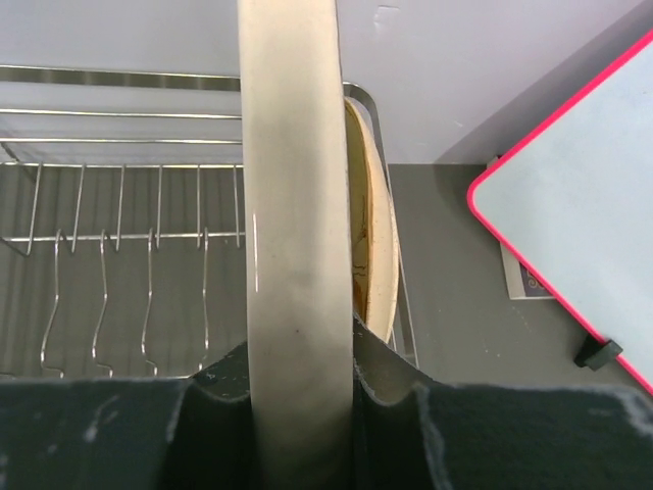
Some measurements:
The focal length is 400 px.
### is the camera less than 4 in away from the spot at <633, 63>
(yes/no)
no

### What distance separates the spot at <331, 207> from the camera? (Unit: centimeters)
6.9

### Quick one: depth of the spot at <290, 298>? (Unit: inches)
2.6

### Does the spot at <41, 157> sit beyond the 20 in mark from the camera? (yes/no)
no

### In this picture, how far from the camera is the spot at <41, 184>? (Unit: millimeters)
325

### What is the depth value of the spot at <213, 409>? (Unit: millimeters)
33

